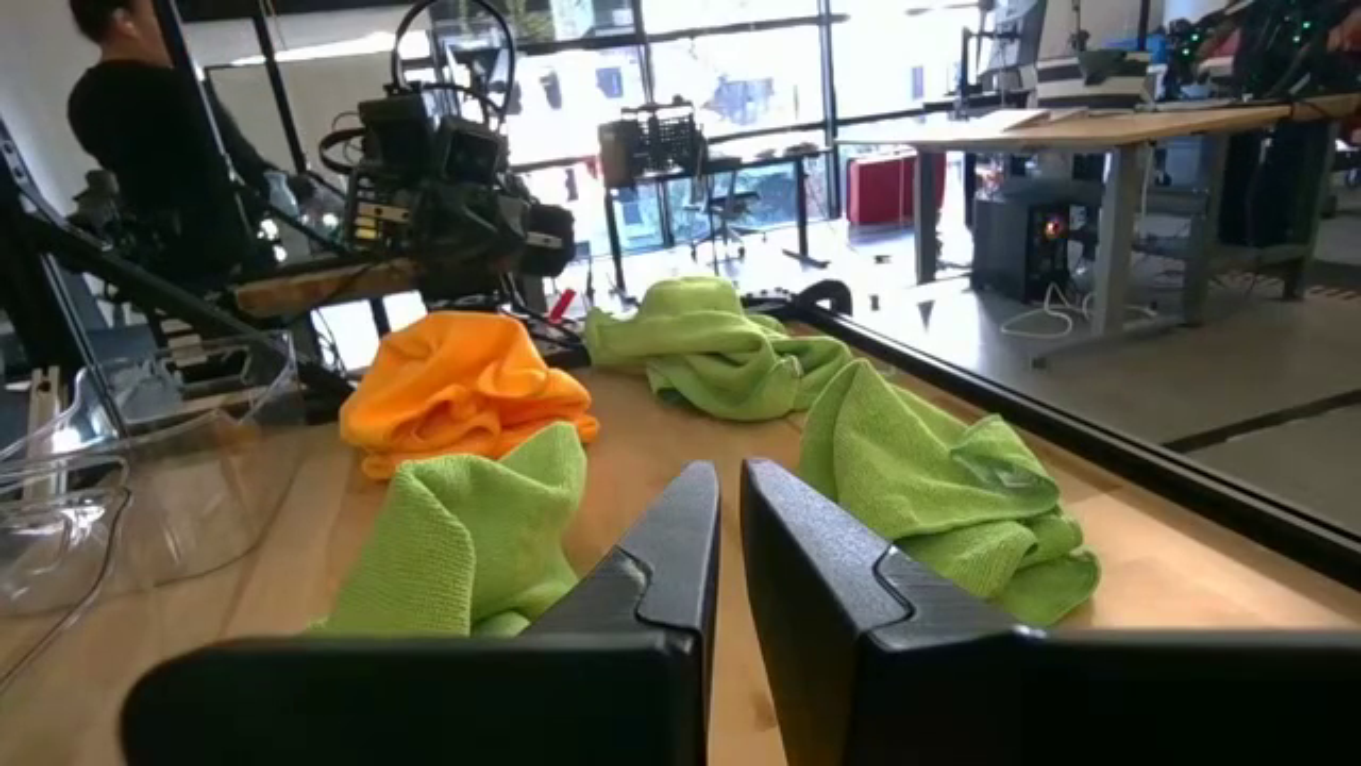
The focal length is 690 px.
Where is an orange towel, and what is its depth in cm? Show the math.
Location: (460, 392)
Endpoints: (343, 408), (554, 369)
Span in the image = √((554 - 343)² + (408 - 369)²) = 215 px
Real span ≈ 16.9 cm
Distance from the camera = focal length · real span / span in the image = 690 · 16.9 / 215 = 54.2 cm
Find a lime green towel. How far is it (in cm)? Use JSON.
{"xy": [460, 573], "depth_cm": 24.3}
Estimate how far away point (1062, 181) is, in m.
3.244
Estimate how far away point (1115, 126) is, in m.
2.461
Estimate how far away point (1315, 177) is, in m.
2.867
